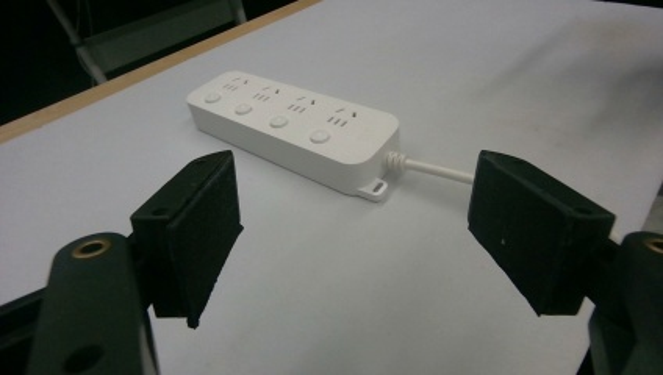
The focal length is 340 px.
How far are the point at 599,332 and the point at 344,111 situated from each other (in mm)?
232

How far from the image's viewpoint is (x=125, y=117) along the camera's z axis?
0.376 metres

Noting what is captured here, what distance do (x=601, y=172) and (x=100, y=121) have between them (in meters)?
0.476

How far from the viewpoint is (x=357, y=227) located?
23.1 centimetres

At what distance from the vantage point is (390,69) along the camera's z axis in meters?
0.383

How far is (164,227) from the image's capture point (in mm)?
71

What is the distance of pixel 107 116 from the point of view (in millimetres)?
384

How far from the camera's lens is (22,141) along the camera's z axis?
1.207 feet

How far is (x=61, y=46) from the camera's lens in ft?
4.513

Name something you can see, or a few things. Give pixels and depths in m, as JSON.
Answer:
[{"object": "strip", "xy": [293, 124], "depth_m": 0.273}]

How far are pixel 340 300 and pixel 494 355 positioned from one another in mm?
82

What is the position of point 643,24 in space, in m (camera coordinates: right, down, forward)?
(0.361, -0.190, 0.392)

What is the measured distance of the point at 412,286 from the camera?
0.196m

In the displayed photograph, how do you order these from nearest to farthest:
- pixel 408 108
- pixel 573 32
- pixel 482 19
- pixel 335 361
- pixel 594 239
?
1. pixel 594 239
2. pixel 335 361
3. pixel 408 108
4. pixel 573 32
5. pixel 482 19

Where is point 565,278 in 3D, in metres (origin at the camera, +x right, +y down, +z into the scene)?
(0.054, 0.021, 0.078)

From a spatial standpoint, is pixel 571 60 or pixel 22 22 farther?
pixel 22 22

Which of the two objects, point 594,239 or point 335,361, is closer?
point 594,239

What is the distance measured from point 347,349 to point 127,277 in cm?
13.9
